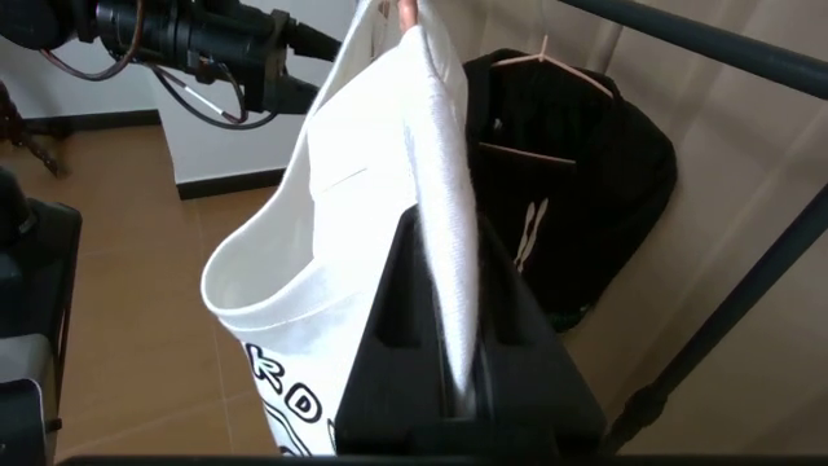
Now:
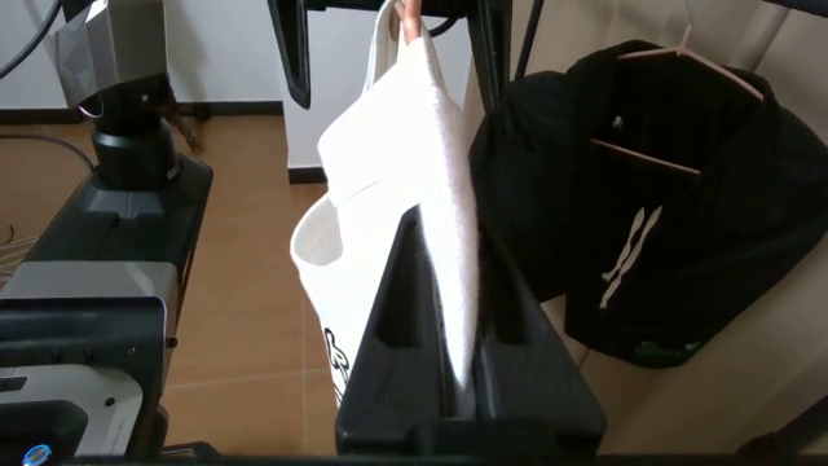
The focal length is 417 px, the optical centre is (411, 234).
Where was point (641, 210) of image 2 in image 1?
[531, 203]
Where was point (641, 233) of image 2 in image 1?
[534, 224]
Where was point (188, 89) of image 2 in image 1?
[36, 103]
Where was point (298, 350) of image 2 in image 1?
[215, 378]
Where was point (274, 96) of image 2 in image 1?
[148, 104]
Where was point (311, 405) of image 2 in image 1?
[238, 433]
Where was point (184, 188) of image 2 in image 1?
[44, 242]
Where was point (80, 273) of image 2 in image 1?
out of view
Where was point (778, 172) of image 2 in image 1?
[631, 160]
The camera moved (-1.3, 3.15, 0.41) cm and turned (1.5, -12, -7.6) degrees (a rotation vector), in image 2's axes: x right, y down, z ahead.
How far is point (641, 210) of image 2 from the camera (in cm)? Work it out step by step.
In image 1: (531, 203)
Lens distortion: small
Without the rotation = (531, 203) rotated by (-1.5, 12, 7.6) degrees = (635, 235)
Shift in y = 235 − 210 = 25 px
Pixels from centre = 235 − 234 = 1 px
Depth = (focal length × move down − pixels from centre × move ahead) / shift = (417 × 3.15 − 1 × 0.41) / 25 = (1313.55 − 0.41) / 25 = 1313.14 / 25 = 52.5 cm
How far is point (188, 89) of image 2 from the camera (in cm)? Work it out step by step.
In image 1: (36, 103)
Lens distortion: small
Without the rotation = (36, 103) rotated by (-1.5, 12, 7.6) degrees = (188, 96)
Shift in y = 96 − 89 = 7 px, too small to triangulate
Estimated depth ≈ 217.8 cm
